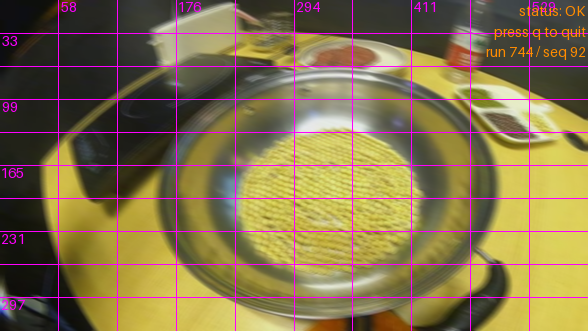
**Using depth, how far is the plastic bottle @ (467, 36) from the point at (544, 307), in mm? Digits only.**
455

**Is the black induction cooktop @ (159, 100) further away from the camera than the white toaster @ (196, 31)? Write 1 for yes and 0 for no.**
0

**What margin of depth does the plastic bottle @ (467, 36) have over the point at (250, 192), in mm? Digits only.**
98

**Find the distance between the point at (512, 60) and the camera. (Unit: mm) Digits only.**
368

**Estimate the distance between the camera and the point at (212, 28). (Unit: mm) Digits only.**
561

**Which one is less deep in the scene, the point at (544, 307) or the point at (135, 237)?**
point at (544, 307)

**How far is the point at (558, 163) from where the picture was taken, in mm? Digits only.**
224

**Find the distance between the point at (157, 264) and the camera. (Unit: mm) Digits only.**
218

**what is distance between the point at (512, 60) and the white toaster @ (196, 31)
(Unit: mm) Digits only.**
714

